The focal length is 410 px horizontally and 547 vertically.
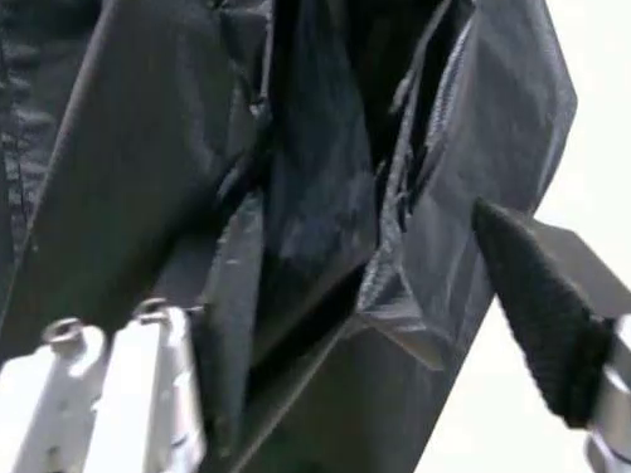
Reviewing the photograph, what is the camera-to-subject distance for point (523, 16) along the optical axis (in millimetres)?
220

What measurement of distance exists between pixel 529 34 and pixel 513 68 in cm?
1.9

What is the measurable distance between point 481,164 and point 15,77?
0.260m

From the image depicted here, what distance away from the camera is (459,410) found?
236 millimetres

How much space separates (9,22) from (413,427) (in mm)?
274

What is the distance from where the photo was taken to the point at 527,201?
22.0 cm

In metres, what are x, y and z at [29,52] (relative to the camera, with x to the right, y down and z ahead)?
(-0.162, -0.078, 0.228)

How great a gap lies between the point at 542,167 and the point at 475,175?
4.4cm

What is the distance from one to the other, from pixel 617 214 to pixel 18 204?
1.101 ft

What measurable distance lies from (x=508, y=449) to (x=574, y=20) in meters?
0.197

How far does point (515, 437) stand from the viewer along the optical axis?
23.1 centimetres

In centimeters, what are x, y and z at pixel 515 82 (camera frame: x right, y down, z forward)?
(11.0, -6.3, 21.9)

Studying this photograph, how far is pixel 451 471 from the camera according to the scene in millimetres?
235

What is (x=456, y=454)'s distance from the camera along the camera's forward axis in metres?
0.235

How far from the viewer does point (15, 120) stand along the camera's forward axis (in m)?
0.225

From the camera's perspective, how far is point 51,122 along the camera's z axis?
22.4 centimetres

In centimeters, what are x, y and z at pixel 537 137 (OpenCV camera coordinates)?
(12.3, -4.1, 22.3)

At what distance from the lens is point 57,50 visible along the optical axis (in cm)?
23.1
